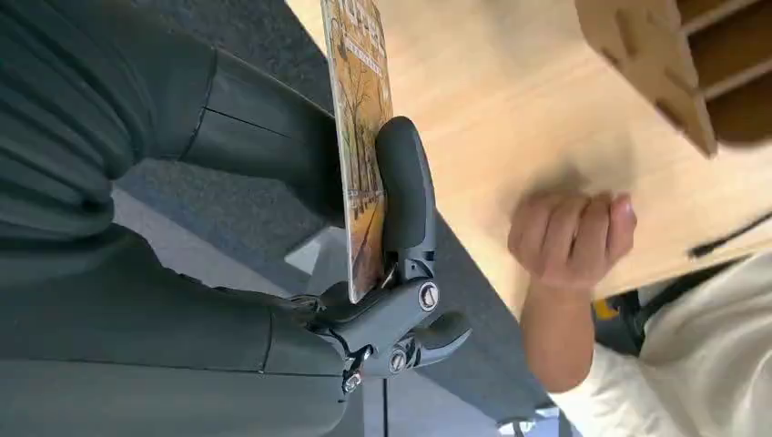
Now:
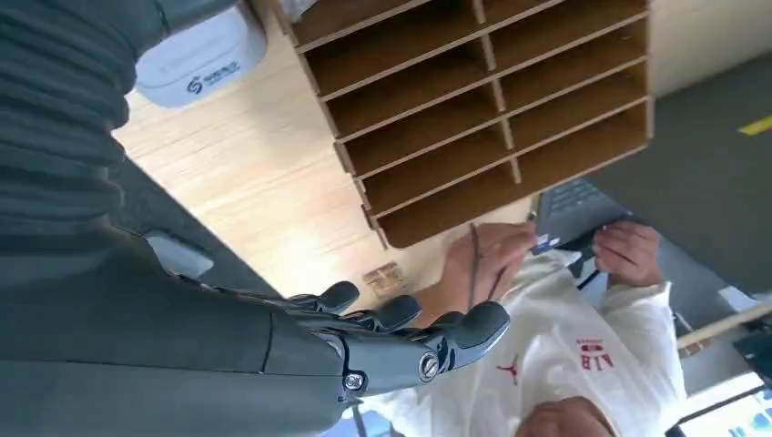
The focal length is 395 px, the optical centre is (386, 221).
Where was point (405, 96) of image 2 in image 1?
out of view
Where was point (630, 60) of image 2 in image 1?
out of view
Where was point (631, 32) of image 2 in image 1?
out of view
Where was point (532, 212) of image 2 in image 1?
out of view
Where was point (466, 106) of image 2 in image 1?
out of view
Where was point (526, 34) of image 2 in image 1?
out of view
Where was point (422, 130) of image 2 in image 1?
out of view
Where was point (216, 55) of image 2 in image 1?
out of view
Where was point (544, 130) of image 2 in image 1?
out of view
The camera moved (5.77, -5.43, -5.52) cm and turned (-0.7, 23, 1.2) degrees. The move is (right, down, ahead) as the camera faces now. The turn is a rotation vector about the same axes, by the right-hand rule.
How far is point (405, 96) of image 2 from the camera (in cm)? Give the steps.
Same point in image 1: out of view, so can't triangulate
Estimated depth ~ 23.1 cm
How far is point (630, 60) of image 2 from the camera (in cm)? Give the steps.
Same point in image 1: out of view, so can't triangulate
Estimated depth ~ 24.1 cm
